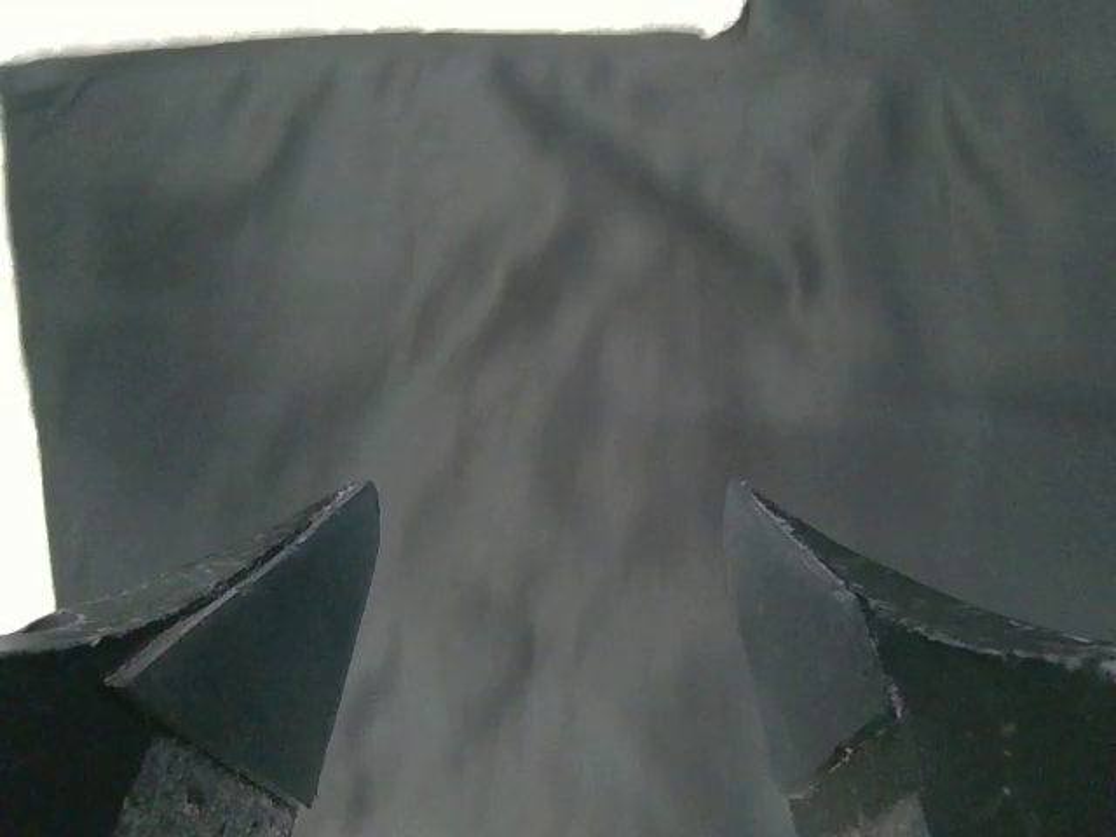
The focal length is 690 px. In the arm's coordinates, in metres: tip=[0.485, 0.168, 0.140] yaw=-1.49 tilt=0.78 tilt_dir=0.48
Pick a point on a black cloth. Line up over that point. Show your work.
Black cloth: pixel (544, 286)
Where the gripper would land: (675, 414)
Offset right in the image ≈ -0.052 m
Offset up in the image ≈ 0.048 m
Image right, in the arm's axes = (cos(yaw), sin(yaw)) = (cos(-1.49), sin(-1.49)) = (0.081, -0.997)
Image up, in the arm's axes = (-sin(yaw), cos(yaw)) = (0.997, 0.081)
Move = offset right * image right + offset up * image up = -0.052 * (0.081, -0.997) + 0.048 * (0.997, 0.081) = (0.044, 0.056) m
Goal = tip + move = (0.485, 0.168) + (0.044, 0.056) = (0.529, 0.224) m
Distance to move = sqrt(0.044^2 + 0.056^2) = 0.071 m
Lined up to begin with (within 0.02 m)? 0.071 >= 0.02, so no
